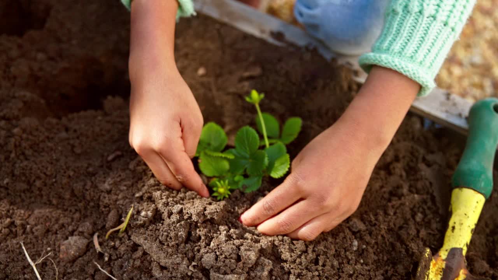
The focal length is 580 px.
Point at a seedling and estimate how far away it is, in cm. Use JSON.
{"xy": [246, 152], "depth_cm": 69.0}
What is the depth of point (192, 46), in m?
0.854
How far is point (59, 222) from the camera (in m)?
0.649
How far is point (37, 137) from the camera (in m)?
0.708
